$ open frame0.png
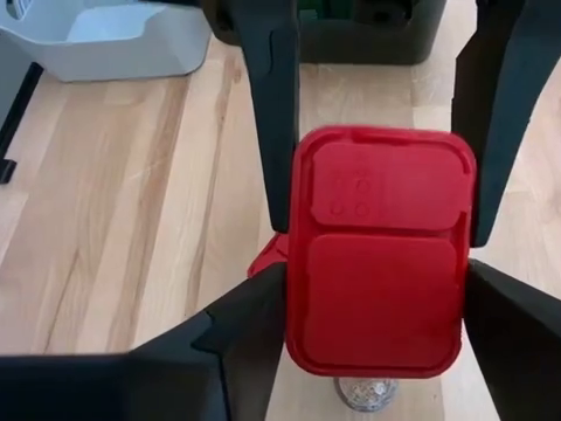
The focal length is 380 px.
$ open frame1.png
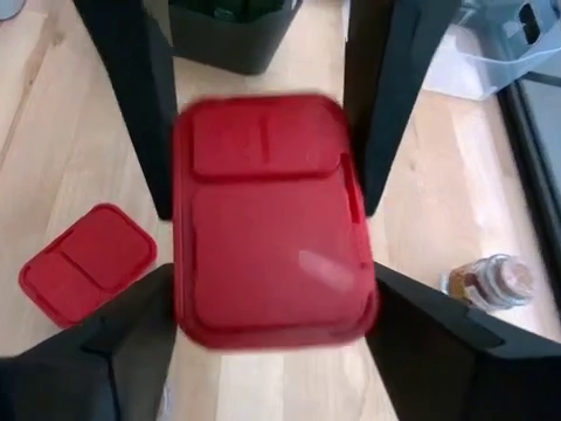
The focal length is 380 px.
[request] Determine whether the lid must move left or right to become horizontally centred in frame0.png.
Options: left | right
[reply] left
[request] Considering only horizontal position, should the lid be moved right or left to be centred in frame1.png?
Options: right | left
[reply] right
